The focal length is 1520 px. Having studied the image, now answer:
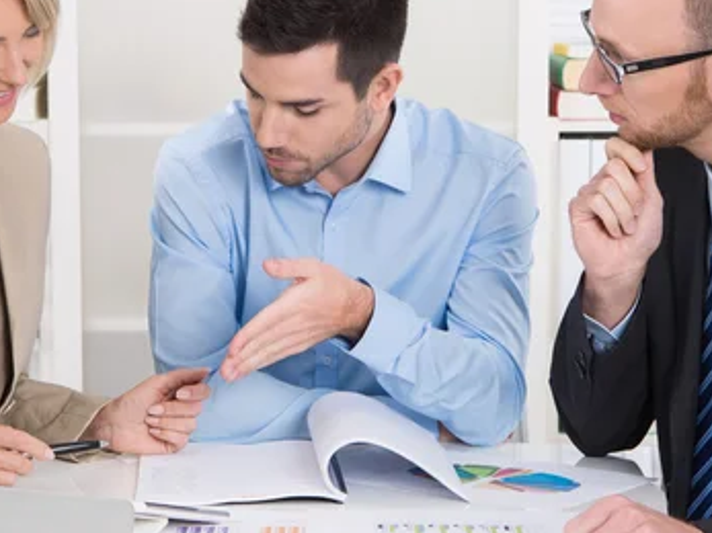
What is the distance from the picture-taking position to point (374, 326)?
2.01 meters

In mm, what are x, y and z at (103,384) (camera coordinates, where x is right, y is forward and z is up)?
(-638, 3827, -298)

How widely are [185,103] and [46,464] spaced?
1.99 m

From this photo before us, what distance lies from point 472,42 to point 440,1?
0.43 ft

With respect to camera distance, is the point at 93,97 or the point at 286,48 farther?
the point at 93,97

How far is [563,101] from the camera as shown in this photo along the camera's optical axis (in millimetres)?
3888

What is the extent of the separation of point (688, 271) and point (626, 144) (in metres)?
0.18

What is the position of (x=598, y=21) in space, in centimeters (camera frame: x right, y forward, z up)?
(30, 190, 31)

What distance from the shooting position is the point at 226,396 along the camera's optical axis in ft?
6.65

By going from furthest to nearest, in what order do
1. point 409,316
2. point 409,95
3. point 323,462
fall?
point 409,95 → point 409,316 → point 323,462

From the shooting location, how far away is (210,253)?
225 centimetres

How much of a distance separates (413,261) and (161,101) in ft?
5.44

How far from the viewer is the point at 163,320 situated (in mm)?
2200

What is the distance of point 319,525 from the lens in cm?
164

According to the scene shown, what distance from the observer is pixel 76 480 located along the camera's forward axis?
184 cm

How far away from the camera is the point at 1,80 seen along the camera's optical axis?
2.08 meters

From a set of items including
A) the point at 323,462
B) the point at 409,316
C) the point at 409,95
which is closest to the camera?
the point at 323,462

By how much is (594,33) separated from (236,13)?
6.45ft

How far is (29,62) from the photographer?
7.06 ft

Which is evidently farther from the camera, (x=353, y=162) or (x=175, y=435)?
(x=353, y=162)

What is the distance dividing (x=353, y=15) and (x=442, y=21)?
153cm

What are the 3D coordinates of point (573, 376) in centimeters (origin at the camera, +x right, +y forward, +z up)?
(28, 195, -14)

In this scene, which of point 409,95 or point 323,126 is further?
point 409,95
